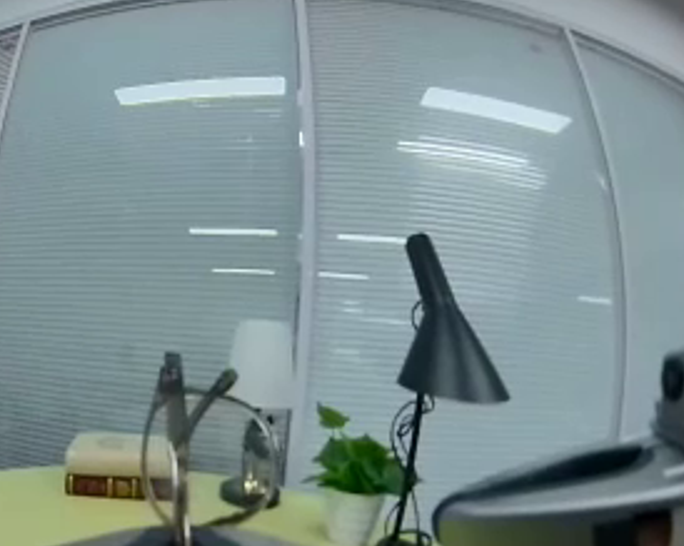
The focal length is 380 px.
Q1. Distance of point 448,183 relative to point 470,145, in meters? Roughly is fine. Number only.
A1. 0.17

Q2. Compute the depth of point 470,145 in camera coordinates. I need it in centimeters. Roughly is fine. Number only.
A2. 128

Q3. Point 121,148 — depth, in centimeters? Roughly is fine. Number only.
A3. 105

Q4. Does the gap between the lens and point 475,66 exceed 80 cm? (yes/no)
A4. yes

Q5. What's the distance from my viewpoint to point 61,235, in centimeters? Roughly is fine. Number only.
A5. 95

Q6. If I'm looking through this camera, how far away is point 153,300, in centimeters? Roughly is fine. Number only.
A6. 97

